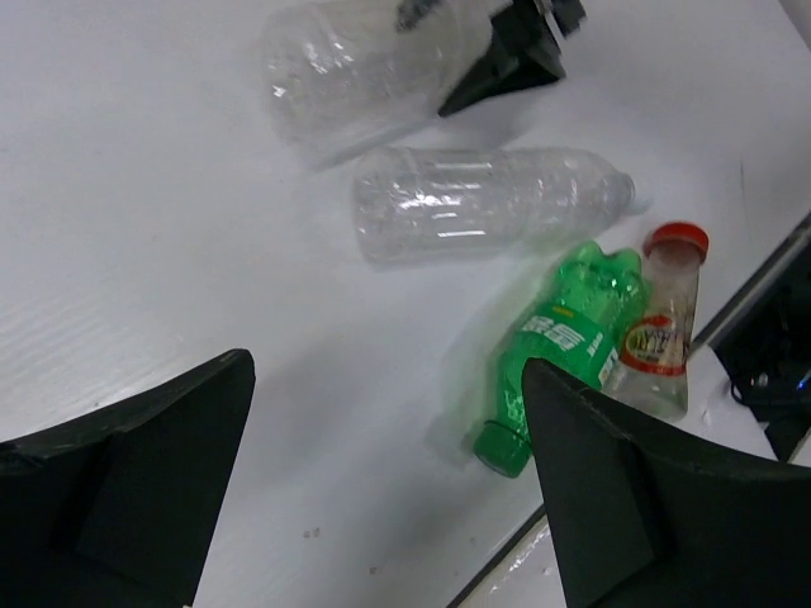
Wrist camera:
(1) Suppose the lens faces south horizontally: is the red cap at [677, 231] more to the west or east of the image centre?
Solution: west
(2) To lose sight of the red cap at [677, 231] as quickly as possible by panning, which way should the camera go, right or left?
Solution: left
